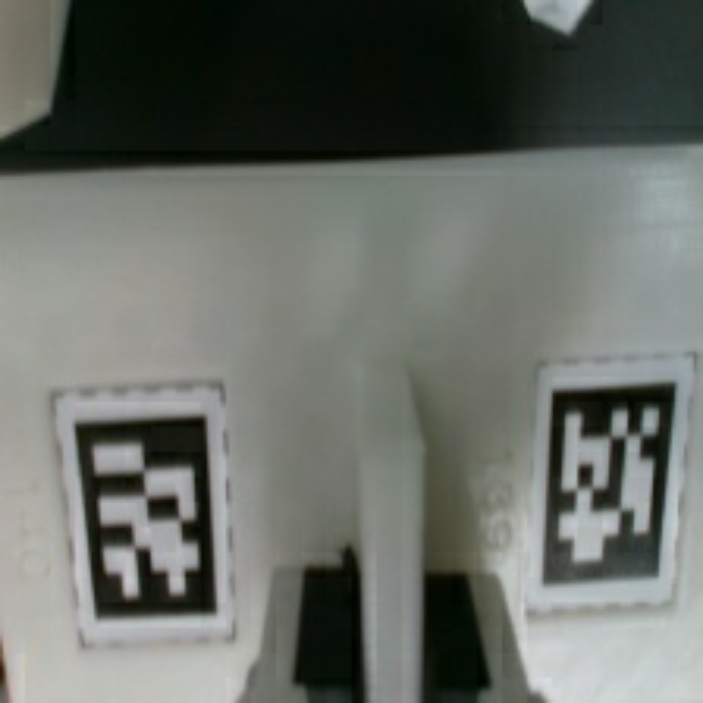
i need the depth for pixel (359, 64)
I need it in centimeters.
12.3 cm
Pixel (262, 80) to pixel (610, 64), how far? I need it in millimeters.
87 mm
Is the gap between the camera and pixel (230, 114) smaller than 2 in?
No
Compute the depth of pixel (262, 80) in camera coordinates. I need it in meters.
0.124 m
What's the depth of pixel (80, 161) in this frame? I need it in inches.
5.0 in
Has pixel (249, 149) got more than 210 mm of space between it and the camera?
No
